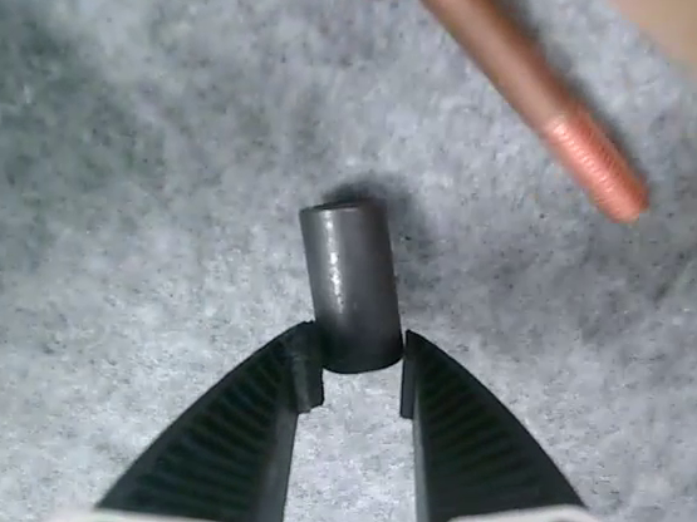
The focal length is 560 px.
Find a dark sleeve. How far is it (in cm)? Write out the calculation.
Pixel: (349, 285)
Edges: (340, 203), (366, 370)
Apparent span = √((366 − 340)² + (370 − 203)²) = 169 px
Physical span ≈ 3.4 cm
Distance = focal length × physical span ÷ apparent span = 560 × 3.4 ÷ 169 = 11.3 cm
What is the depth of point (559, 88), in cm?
10.5
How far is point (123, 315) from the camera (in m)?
0.144
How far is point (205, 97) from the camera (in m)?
0.115
